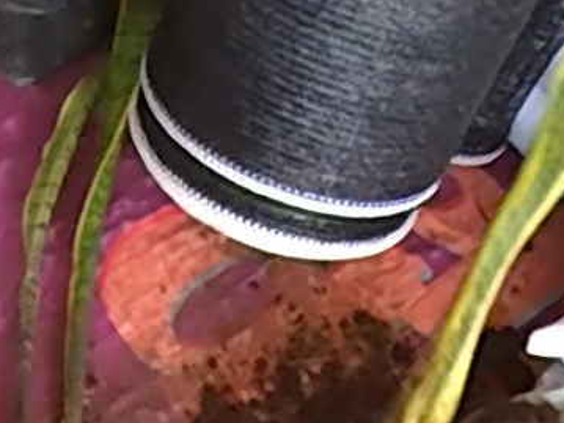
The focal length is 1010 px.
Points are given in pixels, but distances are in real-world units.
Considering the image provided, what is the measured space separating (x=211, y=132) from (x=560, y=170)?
1.153ft

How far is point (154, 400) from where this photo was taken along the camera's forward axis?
0.79m

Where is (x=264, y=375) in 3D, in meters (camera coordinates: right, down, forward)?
(-0.016, 0.128, 0.821)

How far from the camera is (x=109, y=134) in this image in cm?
88.7

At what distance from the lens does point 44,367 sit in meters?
0.77

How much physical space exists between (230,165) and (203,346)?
159 mm

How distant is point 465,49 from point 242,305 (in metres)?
0.28

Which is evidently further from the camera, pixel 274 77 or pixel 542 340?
pixel 542 340

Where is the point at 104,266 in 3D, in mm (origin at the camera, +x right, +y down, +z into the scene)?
(-148, 46, 836)

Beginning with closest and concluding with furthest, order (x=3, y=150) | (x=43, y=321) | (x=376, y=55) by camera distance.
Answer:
(x=376, y=55) < (x=43, y=321) < (x=3, y=150)

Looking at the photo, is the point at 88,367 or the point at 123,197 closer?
the point at 88,367

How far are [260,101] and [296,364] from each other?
0.22m

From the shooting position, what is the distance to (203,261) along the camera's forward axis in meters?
0.87

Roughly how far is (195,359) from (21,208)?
191 millimetres

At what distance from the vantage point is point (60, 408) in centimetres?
76.2

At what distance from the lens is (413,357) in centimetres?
87.8

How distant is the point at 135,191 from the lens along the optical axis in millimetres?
885

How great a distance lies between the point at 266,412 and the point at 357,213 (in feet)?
0.55

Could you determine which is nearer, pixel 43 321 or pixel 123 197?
pixel 43 321

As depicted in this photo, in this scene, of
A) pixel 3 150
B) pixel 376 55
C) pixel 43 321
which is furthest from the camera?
pixel 3 150

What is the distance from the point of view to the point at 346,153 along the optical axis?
74.2 cm

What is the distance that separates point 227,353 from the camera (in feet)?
2.71

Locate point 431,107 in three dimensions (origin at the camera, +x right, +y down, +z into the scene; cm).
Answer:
(10.1, -7.3, 73.4)
